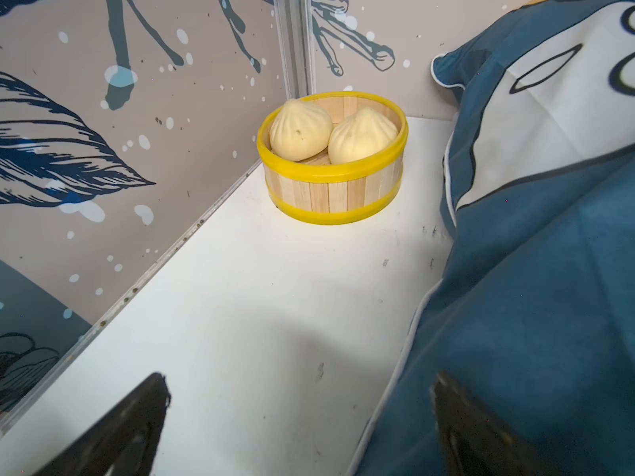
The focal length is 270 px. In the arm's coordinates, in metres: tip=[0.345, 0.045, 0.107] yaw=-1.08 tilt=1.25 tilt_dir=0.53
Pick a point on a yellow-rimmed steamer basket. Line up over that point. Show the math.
Yellow-rimmed steamer basket: pixel (320, 192)
Spot straight below the gripper: (313, 440)
Error right in the image ≈ 0.017 m
Error up in the image ≈ 0.177 m
Image right, in the arm's axes = (cos(yaw), sin(yaw)) = (cos(-1.08), sin(-1.08)) = (0.471, -0.882)
Image up, in the arm's axes = (-sin(yaw), cos(yaw)) = (0.882, 0.471)
Move = error right × image right + error up × image up = 0.017 × (0.471, -0.882) + 0.177 × (0.882, 0.471) = (0.164, 0.068) m
Goal = tip + move = (0.345, 0.045) + (0.164, 0.068) = (0.509, 0.113) m
Distance to move = √(0.164² + 0.068²) = 0.178 m
Already lined up (within 0.02 m)? 0.178 ≥ 0.02, so no
